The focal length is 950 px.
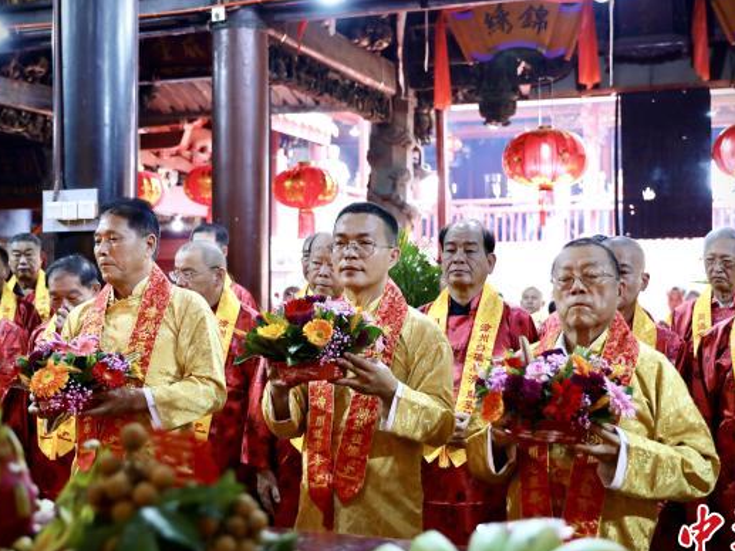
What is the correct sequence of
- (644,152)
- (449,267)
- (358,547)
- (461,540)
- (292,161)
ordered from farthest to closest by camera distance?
1. (292,161)
2. (644,152)
3. (449,267)
4. (461,540)
5. (358,547)

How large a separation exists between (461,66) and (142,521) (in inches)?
356

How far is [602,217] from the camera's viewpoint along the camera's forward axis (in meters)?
13.1

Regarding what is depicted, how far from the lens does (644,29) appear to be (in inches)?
361

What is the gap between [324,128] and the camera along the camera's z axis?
51.2 ft

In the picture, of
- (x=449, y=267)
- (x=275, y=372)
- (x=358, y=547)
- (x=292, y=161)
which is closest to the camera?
(x=358, y=547)

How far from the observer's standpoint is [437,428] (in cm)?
300

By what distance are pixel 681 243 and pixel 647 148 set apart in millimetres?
3975

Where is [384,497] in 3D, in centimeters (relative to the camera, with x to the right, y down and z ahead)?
(6, 73, 309)

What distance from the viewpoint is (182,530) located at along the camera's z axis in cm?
119

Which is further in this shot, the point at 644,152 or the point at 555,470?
the point at 644,152

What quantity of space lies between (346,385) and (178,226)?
11.9 meters

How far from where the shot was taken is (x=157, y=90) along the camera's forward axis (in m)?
10.8

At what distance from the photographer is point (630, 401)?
8.27 feet

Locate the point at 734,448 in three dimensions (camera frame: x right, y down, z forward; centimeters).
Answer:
(152, 72, 392)

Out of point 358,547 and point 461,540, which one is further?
point 461,540

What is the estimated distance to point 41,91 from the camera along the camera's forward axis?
10188mm

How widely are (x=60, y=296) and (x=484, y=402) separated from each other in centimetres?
313

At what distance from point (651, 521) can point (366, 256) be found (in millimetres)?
1244

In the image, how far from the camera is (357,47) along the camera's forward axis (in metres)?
9.19

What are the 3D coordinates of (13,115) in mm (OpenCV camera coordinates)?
(-4015, -1814, 10722)

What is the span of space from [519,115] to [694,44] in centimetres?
820

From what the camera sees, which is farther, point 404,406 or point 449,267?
point 449,267
